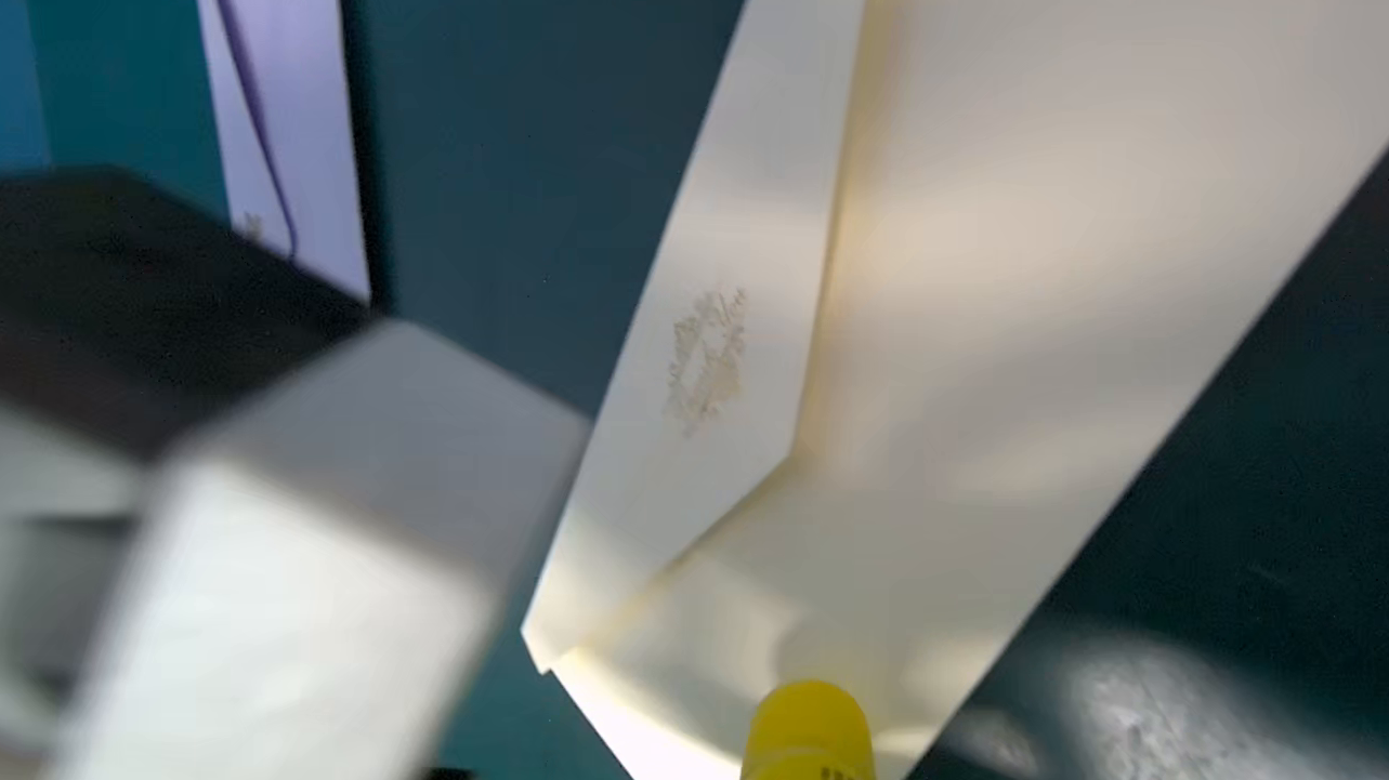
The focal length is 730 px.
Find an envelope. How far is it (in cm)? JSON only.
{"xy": [1026, 161], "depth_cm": 12.4}
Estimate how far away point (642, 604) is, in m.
0.193
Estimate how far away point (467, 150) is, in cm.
21.4
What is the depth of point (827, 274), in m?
0.147
